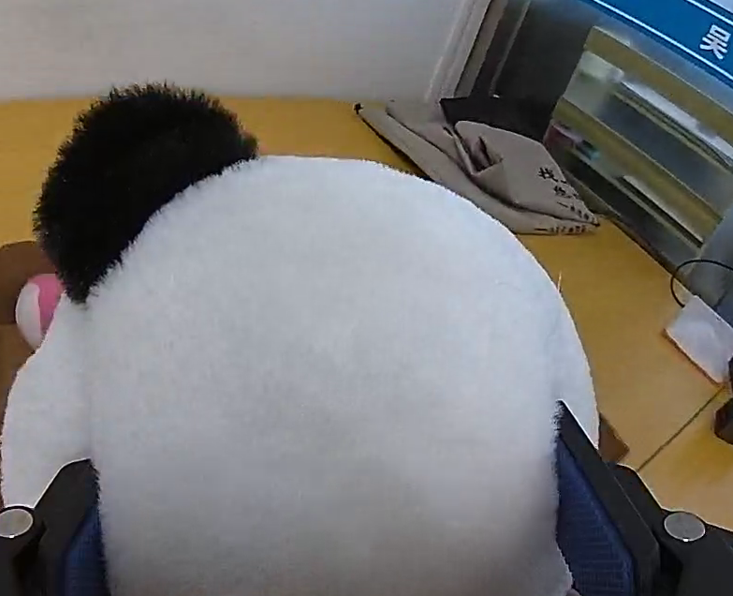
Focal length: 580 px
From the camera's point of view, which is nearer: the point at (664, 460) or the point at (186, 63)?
The point at (664, 460).
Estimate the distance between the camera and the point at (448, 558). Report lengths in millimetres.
~88 mm.
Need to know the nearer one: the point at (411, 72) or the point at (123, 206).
The point at (123, 206).
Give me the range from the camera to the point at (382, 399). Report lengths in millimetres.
~91 mm.
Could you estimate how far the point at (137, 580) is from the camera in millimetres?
~81 mm.
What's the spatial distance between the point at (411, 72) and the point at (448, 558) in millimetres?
~1119 mm.
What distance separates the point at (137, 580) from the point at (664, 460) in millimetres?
~616 mm.
